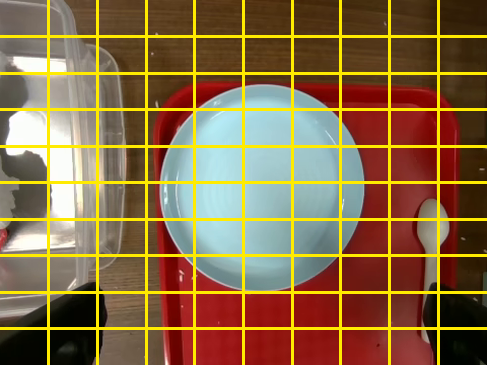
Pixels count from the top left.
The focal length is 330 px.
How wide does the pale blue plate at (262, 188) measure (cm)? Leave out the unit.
18.6
